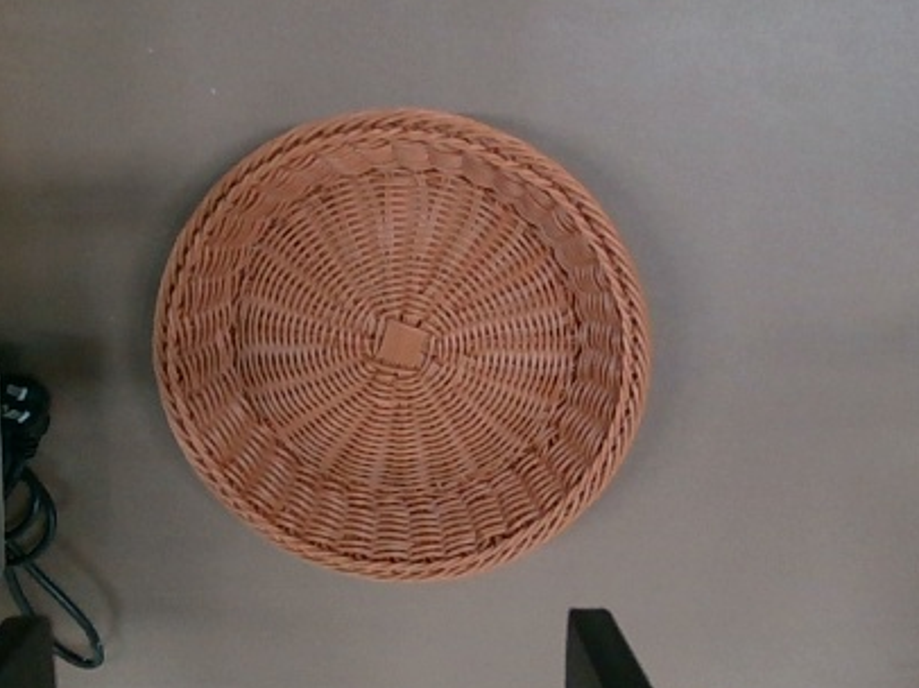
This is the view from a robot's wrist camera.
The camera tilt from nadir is 18 degrees.
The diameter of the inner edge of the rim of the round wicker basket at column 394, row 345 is 27 centimetres.
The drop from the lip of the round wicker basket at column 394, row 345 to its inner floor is 5 centimetres.
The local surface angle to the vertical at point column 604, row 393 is 29 degrees.
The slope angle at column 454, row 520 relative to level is 51 degrees.
